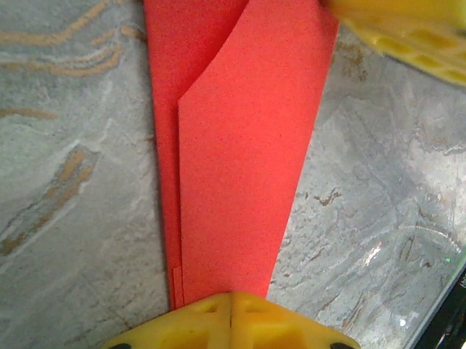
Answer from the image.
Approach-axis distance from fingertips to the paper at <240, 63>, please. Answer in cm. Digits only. 1.4
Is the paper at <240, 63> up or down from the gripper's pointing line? up
